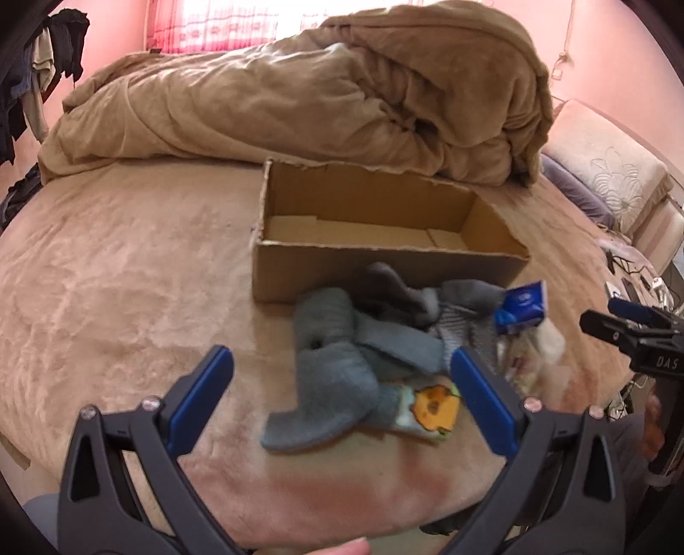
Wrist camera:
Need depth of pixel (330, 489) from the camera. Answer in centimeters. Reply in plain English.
Pixel (330, 489) is at a depth of 12.7cm.

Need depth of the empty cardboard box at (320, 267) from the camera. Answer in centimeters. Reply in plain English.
The empty cardboard box at (320, 267) is at a depth of 17.1cm.

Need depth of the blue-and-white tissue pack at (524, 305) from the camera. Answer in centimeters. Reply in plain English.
The blue-and-white tissue pack at (524, 305) is at a depth of 18.2cm.

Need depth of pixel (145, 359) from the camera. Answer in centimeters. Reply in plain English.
Pixel (145, 359) is at a depth of 14.9cm.

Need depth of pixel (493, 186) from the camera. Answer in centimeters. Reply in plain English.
Pixel (493, 186) is at a depth of 54.4cm.

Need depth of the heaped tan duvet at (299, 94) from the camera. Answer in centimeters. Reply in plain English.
The heaped tan duvet at (299, 94) is at a depth of 31.1cm.

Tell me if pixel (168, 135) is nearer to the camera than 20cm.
Nope.

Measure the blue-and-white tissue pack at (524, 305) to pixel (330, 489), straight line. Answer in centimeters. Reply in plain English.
Straight-line distance, the blue-and-white tissue pack at (524, 305) to pixel (330, 489): 20.5cm.

